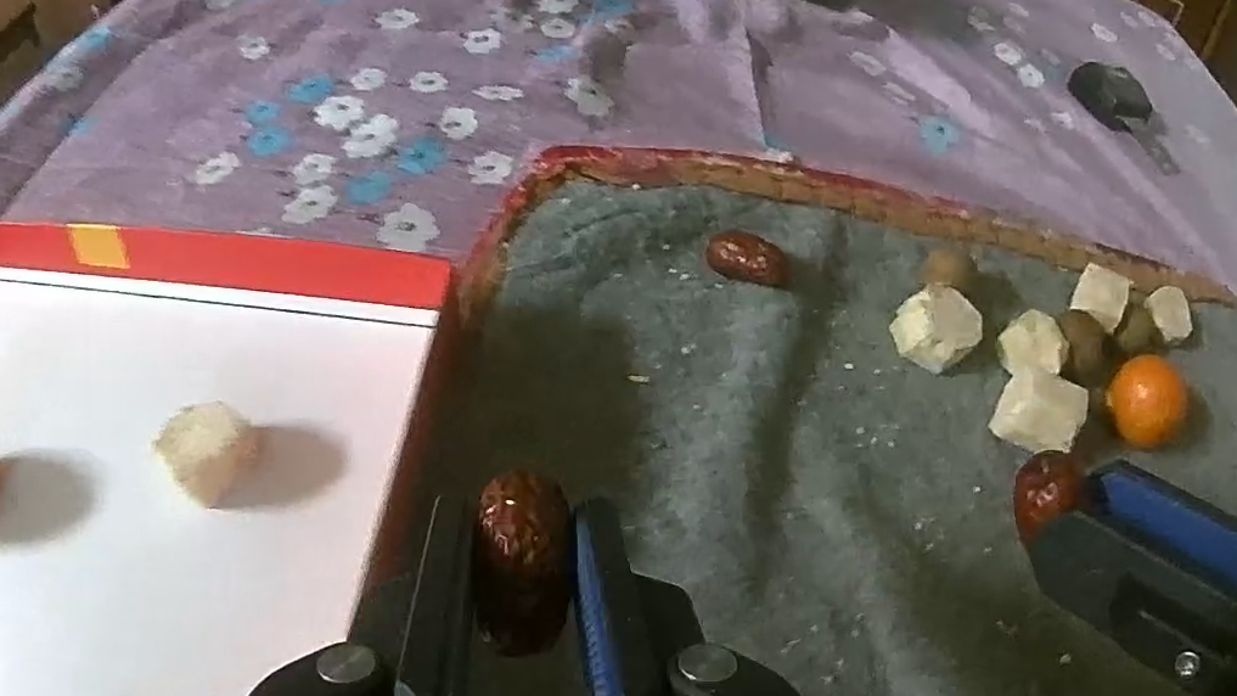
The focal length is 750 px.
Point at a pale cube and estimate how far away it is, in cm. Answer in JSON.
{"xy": [204, 452], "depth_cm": 18.5}
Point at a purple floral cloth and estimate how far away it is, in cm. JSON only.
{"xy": [406, 85], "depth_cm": 33.7}
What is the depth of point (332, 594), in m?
0.177
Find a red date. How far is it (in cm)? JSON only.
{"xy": [523, 566], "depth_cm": 10.9}
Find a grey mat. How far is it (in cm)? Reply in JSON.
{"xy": [772, 526], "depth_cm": 19.5}
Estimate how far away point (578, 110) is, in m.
0.319
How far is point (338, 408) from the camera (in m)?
0.215
